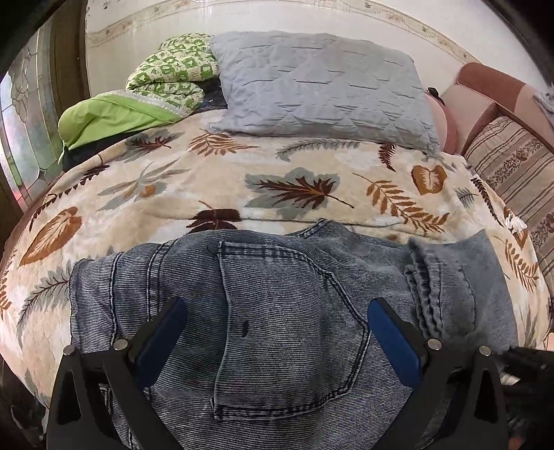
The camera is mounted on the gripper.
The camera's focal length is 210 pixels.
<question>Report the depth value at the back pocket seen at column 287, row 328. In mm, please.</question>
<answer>124</answer>
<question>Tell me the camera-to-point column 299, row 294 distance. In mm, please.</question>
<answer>141</answer>
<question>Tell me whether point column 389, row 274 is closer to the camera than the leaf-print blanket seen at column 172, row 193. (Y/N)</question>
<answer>Y.</answer>
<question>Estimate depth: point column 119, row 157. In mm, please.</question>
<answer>359</answer>
